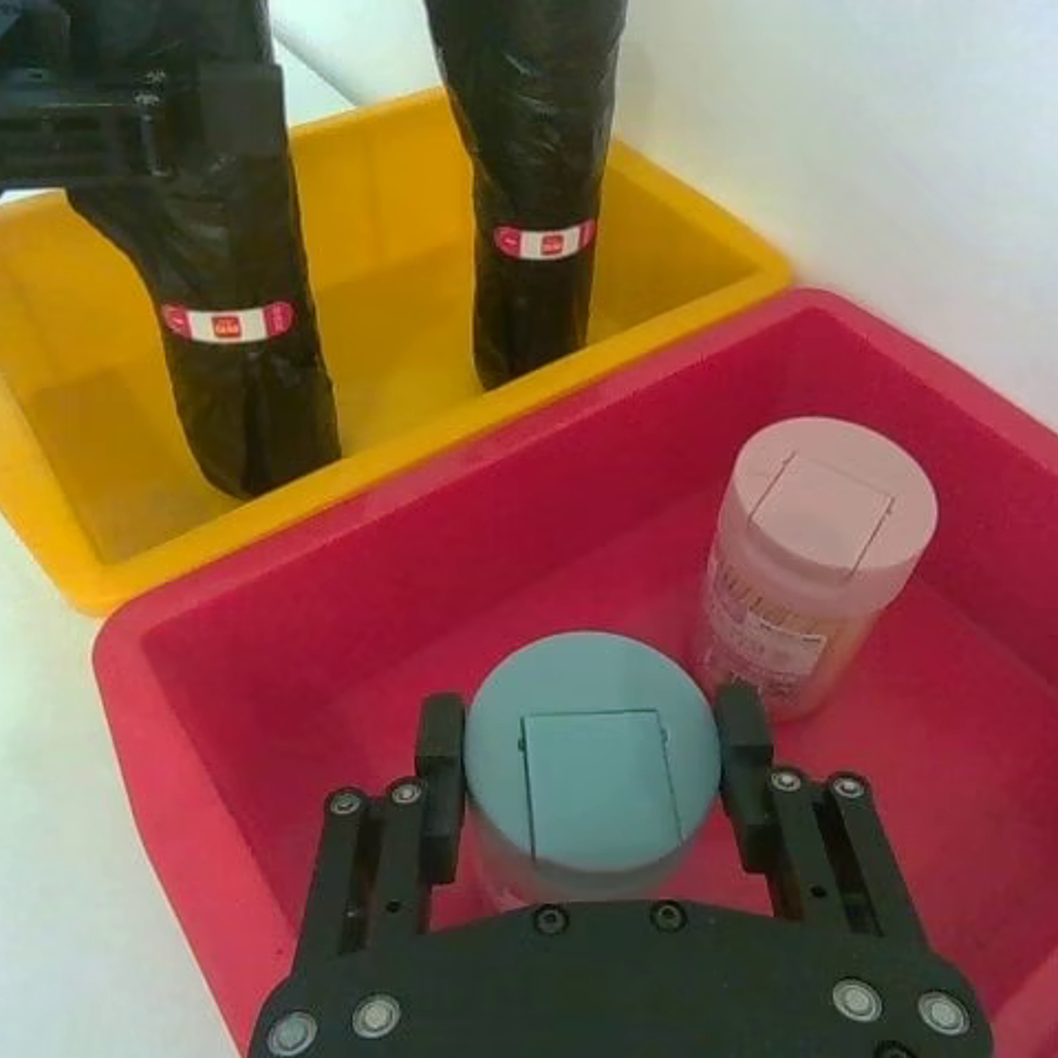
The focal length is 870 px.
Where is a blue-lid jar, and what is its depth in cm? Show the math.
Pixel: (591, 761)
Edges: (463, 758), (719, 758)
Size in the image = 719 - 463 = 256 px
True size ≈ 4.6 cm
Distance = focal length · true size / size in the image = 870 · 4.6 / 256 = 15.6 cm
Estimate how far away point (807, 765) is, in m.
0.246
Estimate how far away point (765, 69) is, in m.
0.271
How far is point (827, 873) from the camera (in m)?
0.129
